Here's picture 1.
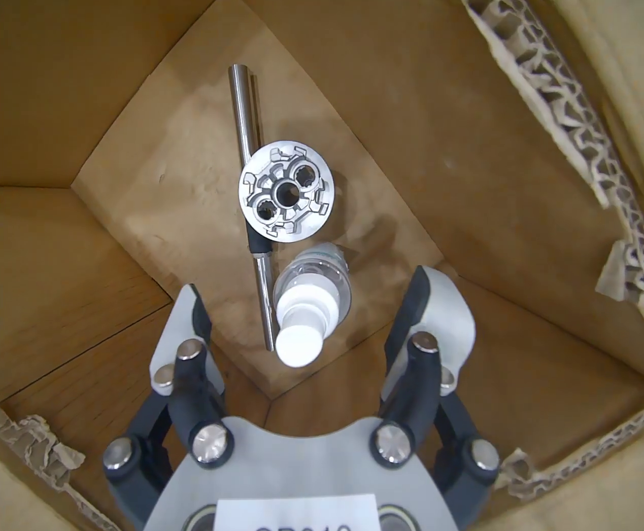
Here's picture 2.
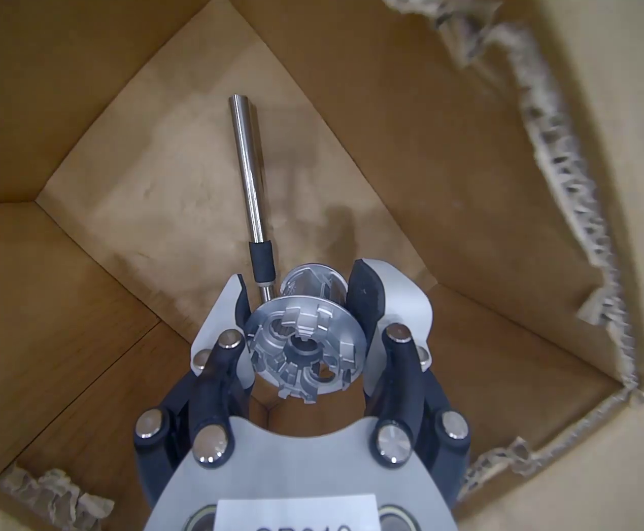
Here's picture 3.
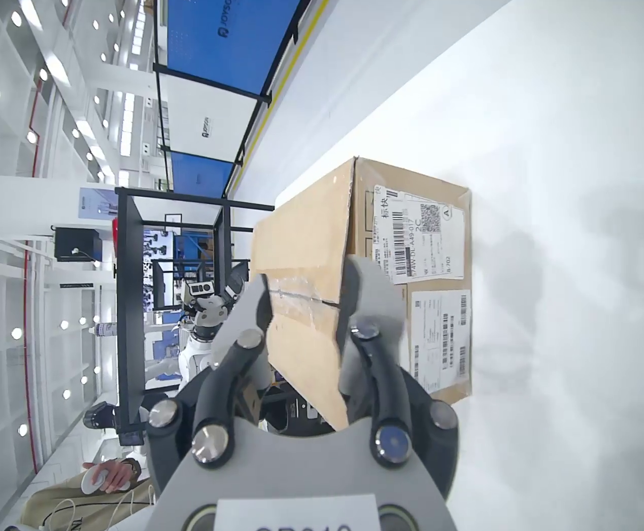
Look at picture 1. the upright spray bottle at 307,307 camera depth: 10 cm
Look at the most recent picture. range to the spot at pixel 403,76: 109 cm
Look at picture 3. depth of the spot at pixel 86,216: 263 cm
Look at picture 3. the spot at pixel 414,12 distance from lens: 102 cm
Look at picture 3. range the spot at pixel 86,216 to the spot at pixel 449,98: 373 cm
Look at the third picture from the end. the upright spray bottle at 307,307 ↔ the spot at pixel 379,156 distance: 13 cm
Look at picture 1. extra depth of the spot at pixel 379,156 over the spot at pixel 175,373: 10 cm
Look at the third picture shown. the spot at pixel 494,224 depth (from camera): 25 cm
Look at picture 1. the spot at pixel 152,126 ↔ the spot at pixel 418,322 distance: 25 cm
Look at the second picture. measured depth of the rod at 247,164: 18 cm
